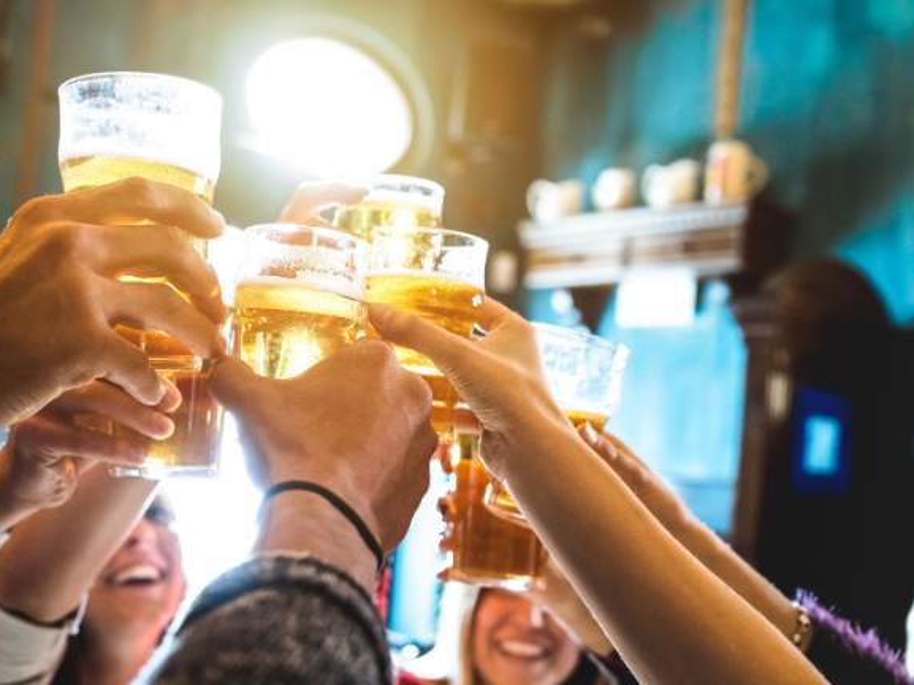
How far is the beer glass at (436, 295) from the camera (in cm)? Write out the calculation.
Edge pixels: (454, 230), (438, 433)
Physical size ≈ 25.0 cm
Apparent size = √((454 − 438)² + (433 − 230)²) = 204 px
Focal length ≈ 980 px
Distance from the camera = focal length × physical size ÷ apparent size = 980 × 25.0 ÷ 204 = 120.1 cm
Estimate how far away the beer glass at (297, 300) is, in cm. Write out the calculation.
Edge pixels: (293, 224), (293, 377)
Physical size ≈ 17.0 cm
Apparent size = 377 − 224 = 153 px
Distance from the camera = focal length × physical size ÷ apparent size = 980 × 17.0 ÷ 153 = 108.9 cm
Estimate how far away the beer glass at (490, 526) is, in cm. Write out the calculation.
Edge pixels: (474, 431), (474, 583)
Physical size ≈ 22.1 cm
Apparent size = 583 − 431 = 152 px
Distance from the camera = focal length × physical size ÷ apparent size = 980 × 22.1 ÷ 152 = 142.5 cm
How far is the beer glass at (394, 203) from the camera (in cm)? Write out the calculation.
Edge pixels: (331, 215), (444, 194)
Physical size ≈ 16.2 cm
Apparent size = √((444 − 331)² + (215 − 194)²) = 115 px
Distance from the camera = focal length × physical size ÷ apparent size = 980 × 16.2 ÷ 115 = 138.1 cm
